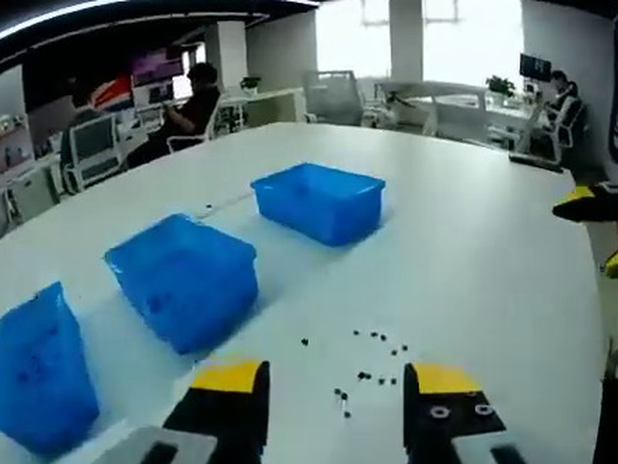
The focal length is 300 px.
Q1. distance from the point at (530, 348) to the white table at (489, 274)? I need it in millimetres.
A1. 110 millimetres

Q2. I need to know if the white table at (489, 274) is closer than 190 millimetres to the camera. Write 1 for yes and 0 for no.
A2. 0

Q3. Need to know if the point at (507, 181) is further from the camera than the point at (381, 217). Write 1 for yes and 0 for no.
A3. 1

